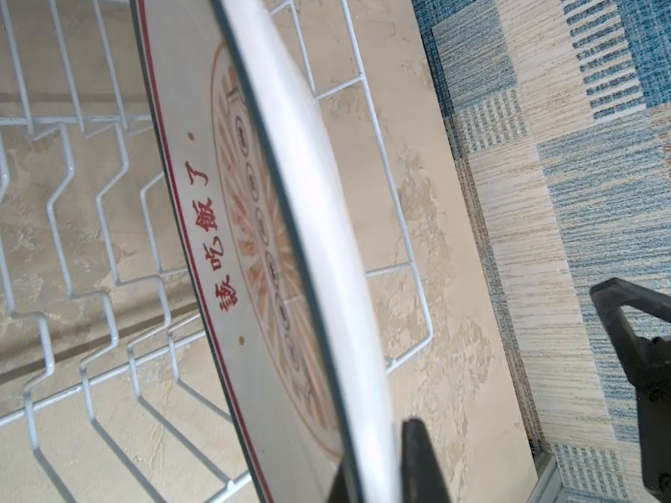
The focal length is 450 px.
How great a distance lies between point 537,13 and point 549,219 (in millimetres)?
266

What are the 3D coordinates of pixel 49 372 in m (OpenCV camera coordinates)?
(-0.159, 0.062, 0.291)

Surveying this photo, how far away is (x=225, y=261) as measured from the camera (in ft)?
0.51

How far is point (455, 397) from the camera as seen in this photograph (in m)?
0.56

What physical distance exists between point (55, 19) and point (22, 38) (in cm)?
2.4

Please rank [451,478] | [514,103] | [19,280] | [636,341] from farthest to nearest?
[514,103], [451,478], [19,280], [636,341]

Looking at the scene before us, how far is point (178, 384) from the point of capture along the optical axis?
0.34 metres

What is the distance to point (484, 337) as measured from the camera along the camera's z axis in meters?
0.62

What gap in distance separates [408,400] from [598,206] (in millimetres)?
336

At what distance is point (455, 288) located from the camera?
581 mm

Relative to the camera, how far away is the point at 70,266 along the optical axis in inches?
12.15

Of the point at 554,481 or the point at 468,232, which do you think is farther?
the point at 554,481

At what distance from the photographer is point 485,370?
605 millimetres

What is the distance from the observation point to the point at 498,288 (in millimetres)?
684

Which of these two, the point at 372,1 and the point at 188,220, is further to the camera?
the point at 372,1

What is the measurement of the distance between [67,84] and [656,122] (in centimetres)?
58.0

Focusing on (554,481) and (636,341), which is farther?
(554,481)

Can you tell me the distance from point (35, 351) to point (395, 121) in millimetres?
405

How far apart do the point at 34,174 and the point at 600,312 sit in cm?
33.3

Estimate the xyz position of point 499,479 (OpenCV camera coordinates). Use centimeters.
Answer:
(21.3, 27.1, 59.2)

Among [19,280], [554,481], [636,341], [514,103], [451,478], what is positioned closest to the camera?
[636,341]

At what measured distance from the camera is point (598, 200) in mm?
546

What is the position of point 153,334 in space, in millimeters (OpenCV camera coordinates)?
(-120, 50, 336)
